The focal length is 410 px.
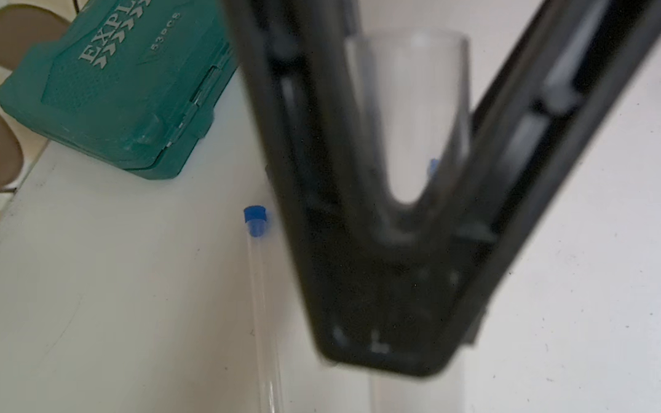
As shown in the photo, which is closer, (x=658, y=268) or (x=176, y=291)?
(x=658, y=268)

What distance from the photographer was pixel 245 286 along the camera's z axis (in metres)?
0.337

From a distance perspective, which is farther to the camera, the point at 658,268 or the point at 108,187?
the point at 108,187

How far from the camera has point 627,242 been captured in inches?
9.02

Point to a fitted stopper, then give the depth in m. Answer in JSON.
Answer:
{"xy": [255, 219], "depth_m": 0.344}

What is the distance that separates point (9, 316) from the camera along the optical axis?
16.69 inches

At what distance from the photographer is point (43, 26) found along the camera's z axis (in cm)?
50.8

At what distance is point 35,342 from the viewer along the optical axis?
40.0cm

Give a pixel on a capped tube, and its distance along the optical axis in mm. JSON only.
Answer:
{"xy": [267, 335], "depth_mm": 313}

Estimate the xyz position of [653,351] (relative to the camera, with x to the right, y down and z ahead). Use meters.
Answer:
(0.188, 0.080, 0.203)

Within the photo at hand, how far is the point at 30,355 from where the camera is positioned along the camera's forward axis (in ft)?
1.303

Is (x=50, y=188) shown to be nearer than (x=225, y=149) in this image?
No

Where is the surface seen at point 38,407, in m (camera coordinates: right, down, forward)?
(-0.215, 0.145, 0.373)

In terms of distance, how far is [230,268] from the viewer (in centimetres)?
34.9

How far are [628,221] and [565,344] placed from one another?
0.287ft

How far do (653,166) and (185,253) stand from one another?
0.361 m

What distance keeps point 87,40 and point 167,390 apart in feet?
0.991

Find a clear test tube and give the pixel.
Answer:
(406, 119)

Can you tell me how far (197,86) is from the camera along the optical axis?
392mm

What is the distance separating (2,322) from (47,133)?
0.514ft
